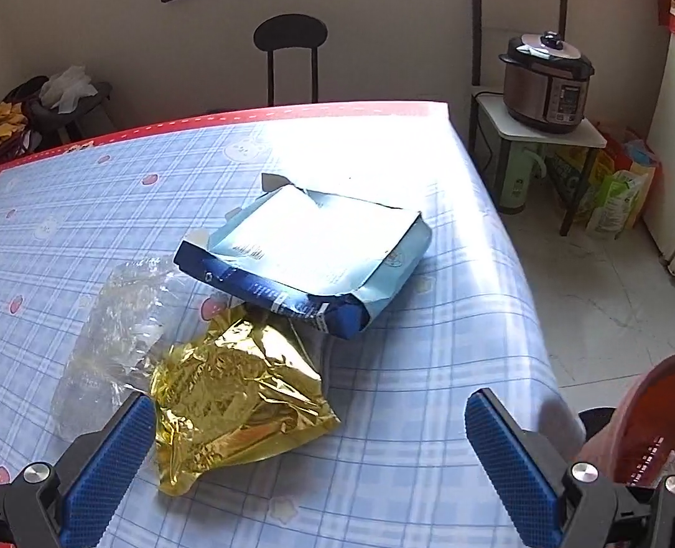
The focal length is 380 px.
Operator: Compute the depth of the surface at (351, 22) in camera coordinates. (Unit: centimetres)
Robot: From where the picture was taken, the surface at (351, 22) is about 109.7 cm away.
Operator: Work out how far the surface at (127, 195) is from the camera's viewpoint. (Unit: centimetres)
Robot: Relative to the camera, the surface at (127, 195) sits at a depth of 46.0 cm.
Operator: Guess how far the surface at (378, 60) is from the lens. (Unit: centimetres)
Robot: The depth of the surface at (378, 60) is 120.8 cm.
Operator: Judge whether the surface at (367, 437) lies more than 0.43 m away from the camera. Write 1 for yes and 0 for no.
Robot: 0
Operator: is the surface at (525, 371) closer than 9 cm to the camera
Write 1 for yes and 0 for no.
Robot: 0
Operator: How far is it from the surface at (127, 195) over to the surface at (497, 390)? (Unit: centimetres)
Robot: The distance separating the surface at (127, 195) and the surface at (497, 390) is roughly 49.1 cm.
